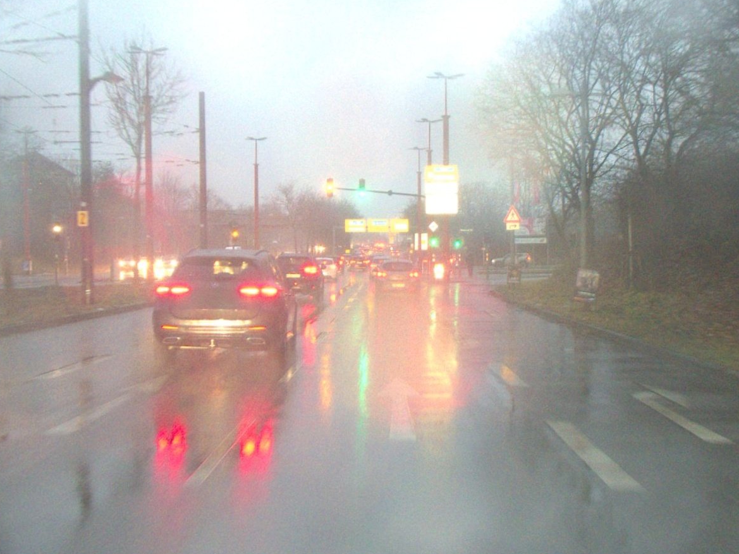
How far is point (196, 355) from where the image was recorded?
1379 centimetres

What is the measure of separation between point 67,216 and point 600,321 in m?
14.8

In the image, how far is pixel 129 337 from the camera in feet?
44.4

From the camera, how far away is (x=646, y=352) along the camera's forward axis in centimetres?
1782

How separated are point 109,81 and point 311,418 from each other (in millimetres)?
17933

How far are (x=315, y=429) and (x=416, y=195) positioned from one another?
5214 centimetres

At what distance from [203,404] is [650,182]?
31.9m

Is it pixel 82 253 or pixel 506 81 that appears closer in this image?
pixel 82 253

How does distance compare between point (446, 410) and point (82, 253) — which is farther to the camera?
point (446, 410)

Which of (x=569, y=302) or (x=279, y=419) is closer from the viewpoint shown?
(x=279, y=419)

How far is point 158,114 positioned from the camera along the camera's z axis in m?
35.3

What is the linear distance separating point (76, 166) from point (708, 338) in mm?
18071

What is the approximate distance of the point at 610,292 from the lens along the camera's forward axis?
35172 mm

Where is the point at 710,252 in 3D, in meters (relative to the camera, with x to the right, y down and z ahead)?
(9.56, -0.66, 28.14)

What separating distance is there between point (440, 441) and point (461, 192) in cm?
1519

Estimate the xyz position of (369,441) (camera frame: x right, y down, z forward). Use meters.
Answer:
(0.01, 9.95, 64.82)

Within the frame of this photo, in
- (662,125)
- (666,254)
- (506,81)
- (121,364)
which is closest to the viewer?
(121,364)

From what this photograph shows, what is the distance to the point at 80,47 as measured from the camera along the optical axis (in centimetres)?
2863

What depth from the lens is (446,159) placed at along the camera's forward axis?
64.9 metres

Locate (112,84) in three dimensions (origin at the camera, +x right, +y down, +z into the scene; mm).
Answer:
(-7143, -5102, 28783)

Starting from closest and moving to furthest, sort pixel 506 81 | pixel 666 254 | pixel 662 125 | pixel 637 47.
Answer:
1. pixel 637 47
2. pixel 662 125
3. pixel 666 254
4. pixel 506 81

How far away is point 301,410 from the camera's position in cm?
1365

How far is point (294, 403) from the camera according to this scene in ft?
44.7
